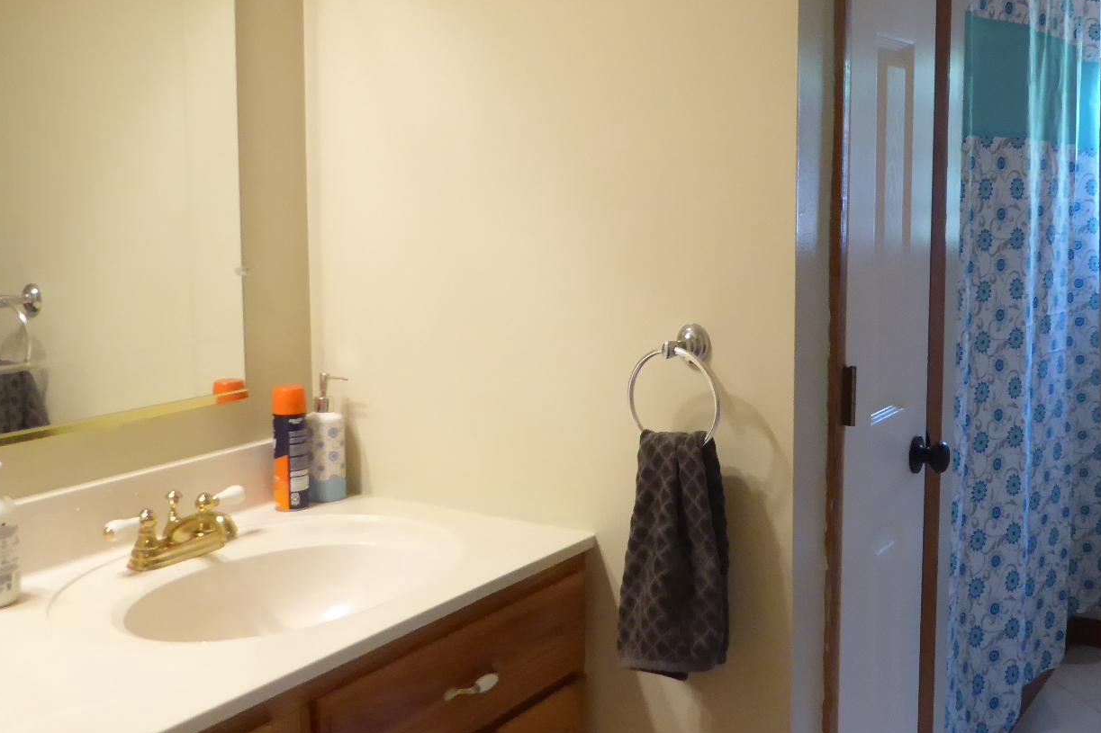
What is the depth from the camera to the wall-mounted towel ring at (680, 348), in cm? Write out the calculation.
Edge pixels: (705, 330), (705, 438)
True size across the line of sight ~ 15.4 cm
Apparent size = 438 - 330 = 108 px
Focal length ~ 1280 px
Distance = focal length * true size / apparent size = 1280 * 15.4 / 108 = 182.5 cm
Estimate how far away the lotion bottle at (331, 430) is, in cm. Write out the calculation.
Edge pixels: (325, 373), (329, 502)
True size across the line of sight ~ 21.7 cm
Apparent size = sqrt((329 - 325)**2 + (502 - 373)**2) = 129 px
Distance = focal length * true size / apparent size = 1280 * 21.7 / 129 = 215.3 cm
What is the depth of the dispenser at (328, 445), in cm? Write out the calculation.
Edge pixels: (323, 373), (329, 503)
True size across the line of sight ~ 21.9 cm
Apparent size = sqrt((329 - 323)**2 + (503 - 373)**2) = 130 px
Distance = focal length * true size / apparent size = 1280 * 21.9 / 130 = 215.6 cm
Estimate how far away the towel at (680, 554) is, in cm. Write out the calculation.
Edge pixels: (673, 432), (673, 678)
True size across the line of sight ~ 35.1 cm
Apparent size = 678 - 432 = 246 px
Distance = focal length * true size / apparent size = 1280 * 35.1 / 246 = 182.6 cm
